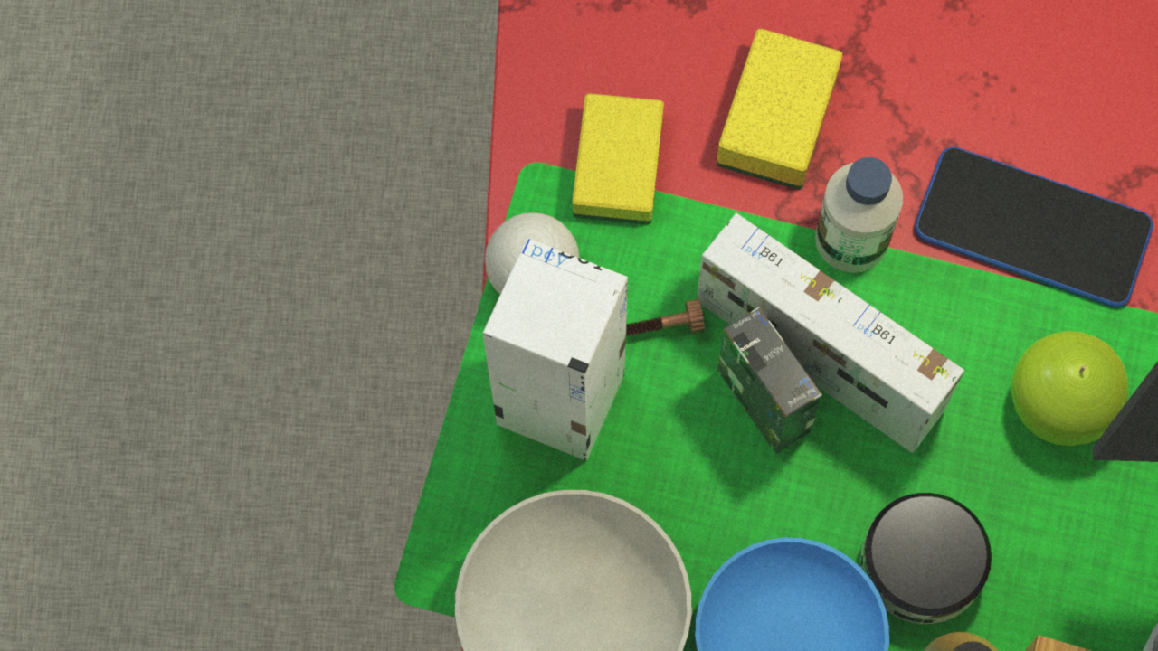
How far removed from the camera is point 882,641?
1.422 meters

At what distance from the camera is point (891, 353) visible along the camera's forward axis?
1.426m

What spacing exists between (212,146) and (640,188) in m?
1.190

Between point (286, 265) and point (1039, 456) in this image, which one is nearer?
point (1039, 456)

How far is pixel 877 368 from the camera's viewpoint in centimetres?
142.2

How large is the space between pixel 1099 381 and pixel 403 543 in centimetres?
116.5

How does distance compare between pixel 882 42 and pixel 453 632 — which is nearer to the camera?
pixel 882 42

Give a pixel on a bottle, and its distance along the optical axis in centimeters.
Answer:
(859,215), 146.4 centimeters

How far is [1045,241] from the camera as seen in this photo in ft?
5.054

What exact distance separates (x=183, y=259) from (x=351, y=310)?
21.4cm

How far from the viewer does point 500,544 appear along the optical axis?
1454mm

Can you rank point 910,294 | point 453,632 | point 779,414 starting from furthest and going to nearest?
1. point 453,632
2. point 910,294
3. point 779,414

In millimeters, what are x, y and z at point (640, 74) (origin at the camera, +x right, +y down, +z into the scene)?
(46, -188, 1600)

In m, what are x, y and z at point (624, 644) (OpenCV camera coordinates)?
(0.031, 0.216, 1.448)

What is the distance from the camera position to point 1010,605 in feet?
4.786

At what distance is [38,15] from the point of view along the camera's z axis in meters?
2.678

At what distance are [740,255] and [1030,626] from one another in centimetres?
32.0

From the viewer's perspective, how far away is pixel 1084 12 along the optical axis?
1.614 m

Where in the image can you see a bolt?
[672,321]
